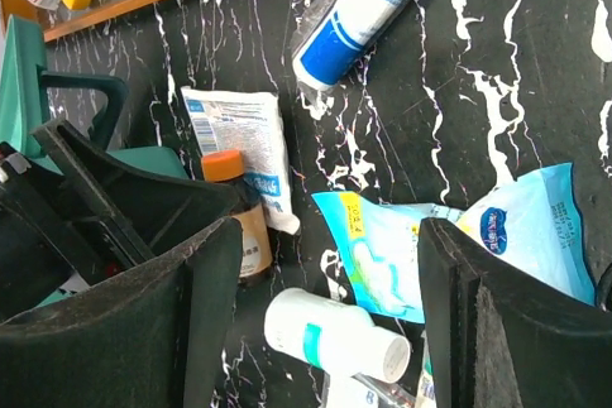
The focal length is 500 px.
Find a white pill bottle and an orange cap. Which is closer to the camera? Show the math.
White pill bottle: pixel (331, 335), depth ≈ 30.7 cm
Orange cap: pixel (221, 166), depth ≈ 35.3 cm
Depths: 30.7 < 35.3
Closer: white pill bottle
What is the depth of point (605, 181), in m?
0.23
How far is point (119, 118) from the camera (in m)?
0.54
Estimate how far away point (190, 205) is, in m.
0.29
